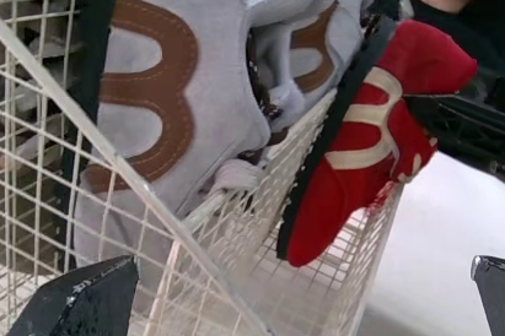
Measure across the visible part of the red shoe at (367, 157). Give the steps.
Actual size ≈ 15.6 cm
Edge pixels: (316, 258), (435, 28)
Size in pixels = sqrt((435 - 316)^2 + (258 - 28)^2) = 259 px
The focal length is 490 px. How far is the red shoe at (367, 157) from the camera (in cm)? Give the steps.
Distance from the camera = focal length * actual size / size in pixels = 490 * 15.6 / 259 = 29.5 cm
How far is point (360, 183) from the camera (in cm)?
29.0
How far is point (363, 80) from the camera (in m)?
0.28
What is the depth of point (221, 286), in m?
0.14
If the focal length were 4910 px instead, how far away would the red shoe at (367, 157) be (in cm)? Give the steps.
Distance from the camera = focal length * actual size / size in pixels = 4910 * 15.6 / 259 = 295.7 cm
